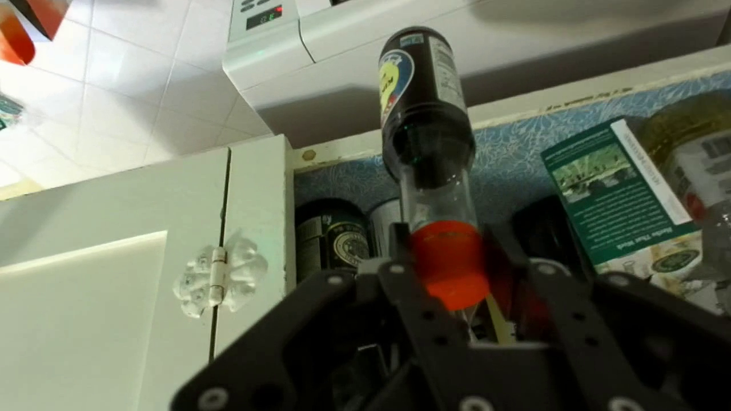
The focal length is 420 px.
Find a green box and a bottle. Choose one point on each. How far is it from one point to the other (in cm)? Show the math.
Green box: pixel (638, 232), depth ~ 29.4 cm
Bottle: pixel (425, 120), depth ~ 19.8 cm
Difference in the image plane ~ 17.3 cm
Depth difference = 29.4 - 19.8 = 9.6 cm
Distance = sqrt(difference in the image plane**2 + depth difference**2) = sqrt(17.3**2 + 9.6**2) = 19.8 cm
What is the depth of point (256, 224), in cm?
29.4
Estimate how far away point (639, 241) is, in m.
0.292
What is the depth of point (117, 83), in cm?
68.5
